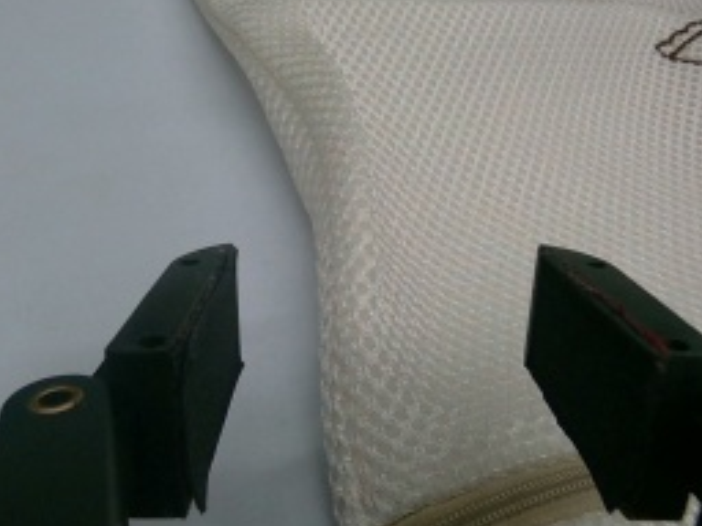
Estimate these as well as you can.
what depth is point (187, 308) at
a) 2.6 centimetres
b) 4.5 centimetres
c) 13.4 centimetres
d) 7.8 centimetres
d
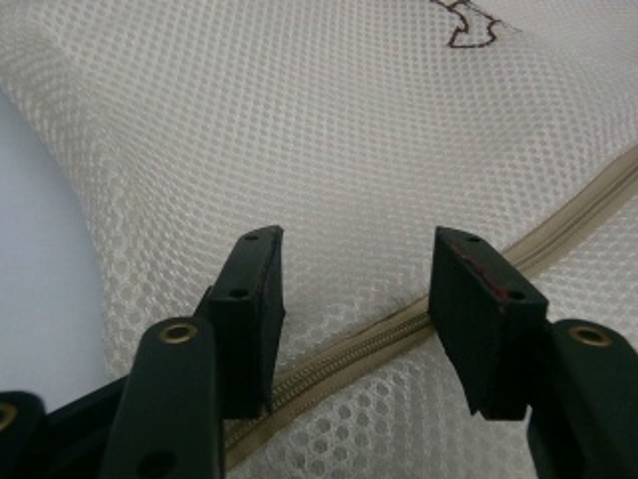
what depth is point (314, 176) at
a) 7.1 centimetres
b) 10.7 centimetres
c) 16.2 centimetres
c
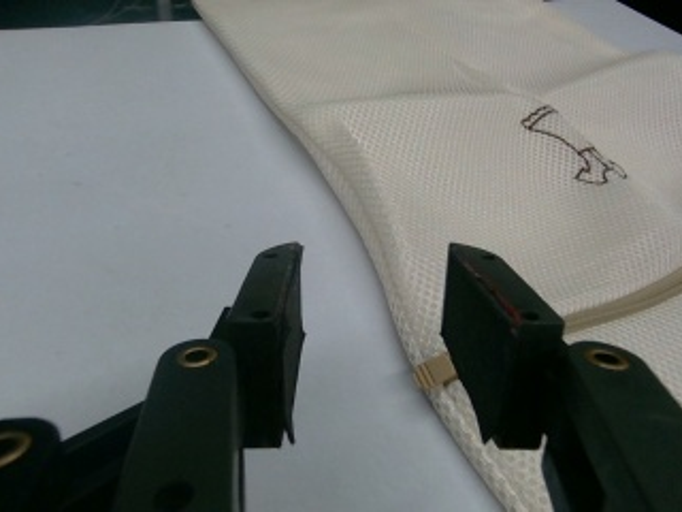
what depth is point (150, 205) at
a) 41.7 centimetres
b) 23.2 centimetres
b
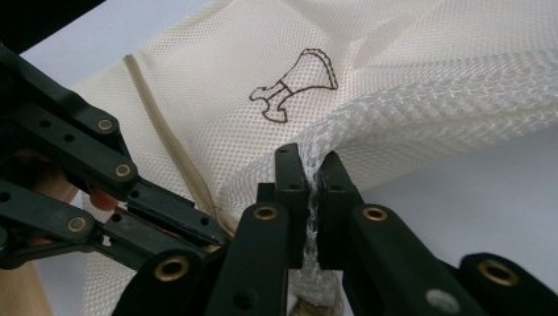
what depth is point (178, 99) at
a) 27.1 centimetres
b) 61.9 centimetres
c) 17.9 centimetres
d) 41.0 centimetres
a
